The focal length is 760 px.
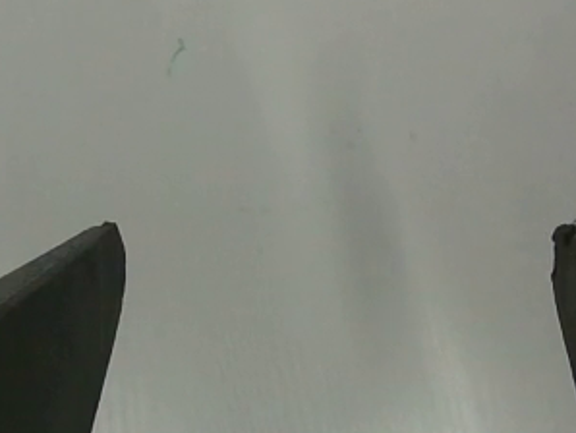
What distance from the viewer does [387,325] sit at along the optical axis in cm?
29.7

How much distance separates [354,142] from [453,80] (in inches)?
1.97

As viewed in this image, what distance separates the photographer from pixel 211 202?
0.31 metres

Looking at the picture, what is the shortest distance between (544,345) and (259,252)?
11.7 cm

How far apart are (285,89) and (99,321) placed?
0.19 m

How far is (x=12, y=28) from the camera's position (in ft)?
1.06

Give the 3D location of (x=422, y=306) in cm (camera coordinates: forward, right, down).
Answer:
(29.8, 5.3, 3.5)

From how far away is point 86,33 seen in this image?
0.32 metres

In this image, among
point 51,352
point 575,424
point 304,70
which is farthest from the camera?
point 304,70

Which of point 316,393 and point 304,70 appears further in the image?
point 304,70

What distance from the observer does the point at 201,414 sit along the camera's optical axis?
0.29 m

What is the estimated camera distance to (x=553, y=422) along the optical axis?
0.29 metres

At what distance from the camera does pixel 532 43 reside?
0.31 metres

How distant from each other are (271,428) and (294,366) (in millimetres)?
24

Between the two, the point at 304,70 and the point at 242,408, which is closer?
the point at 242,408

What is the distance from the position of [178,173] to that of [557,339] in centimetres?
16.5

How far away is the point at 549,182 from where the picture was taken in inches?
11.93

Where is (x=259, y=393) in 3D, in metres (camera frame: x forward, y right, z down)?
(0.295, -0.010, 0.067)

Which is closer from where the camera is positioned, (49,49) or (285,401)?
(285,401)

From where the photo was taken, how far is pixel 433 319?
297 mm

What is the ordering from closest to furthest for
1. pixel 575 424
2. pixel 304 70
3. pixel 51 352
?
pixel 51 352
pixel 575 424
pixel 304 70

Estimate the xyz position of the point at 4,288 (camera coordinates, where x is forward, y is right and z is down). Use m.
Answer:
(0.111, -0.040, 0.010)

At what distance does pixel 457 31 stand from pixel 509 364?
0.14 metres
